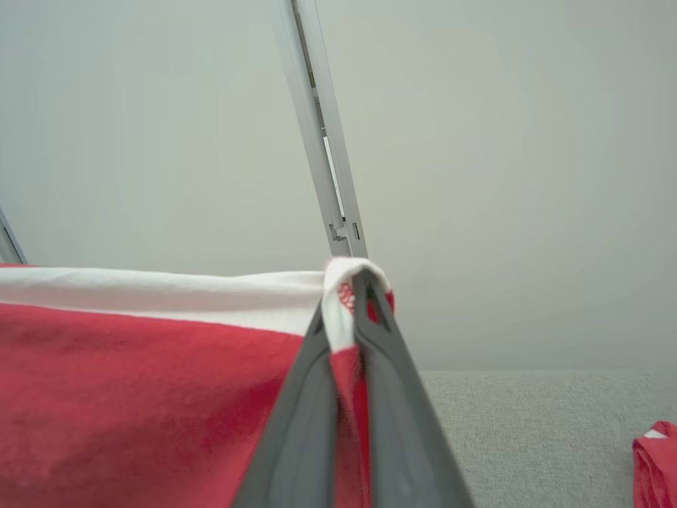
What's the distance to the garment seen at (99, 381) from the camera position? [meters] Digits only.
0.131

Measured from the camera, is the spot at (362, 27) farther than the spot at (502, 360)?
No.

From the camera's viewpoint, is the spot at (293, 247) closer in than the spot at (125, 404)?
No.

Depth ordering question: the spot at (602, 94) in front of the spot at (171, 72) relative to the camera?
Yes.

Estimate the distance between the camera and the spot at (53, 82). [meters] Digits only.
0.765

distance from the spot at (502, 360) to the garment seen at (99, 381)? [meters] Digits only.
0.728

